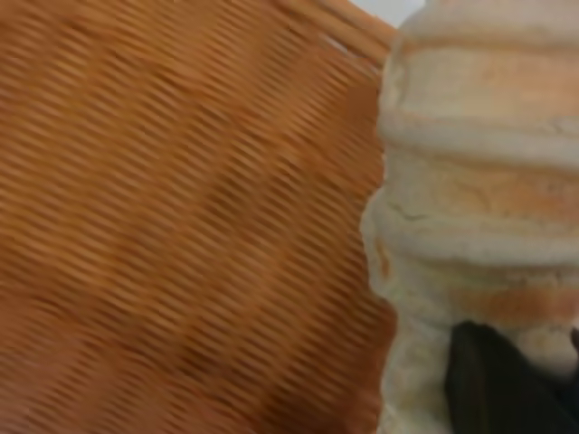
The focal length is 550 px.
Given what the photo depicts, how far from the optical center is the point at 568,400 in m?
0.108

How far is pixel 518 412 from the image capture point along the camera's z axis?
0.087 meters

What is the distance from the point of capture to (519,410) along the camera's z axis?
0.087 m

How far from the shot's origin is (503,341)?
0.111 m

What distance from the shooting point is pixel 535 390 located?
9.4cm

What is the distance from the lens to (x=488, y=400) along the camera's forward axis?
0.091 metres
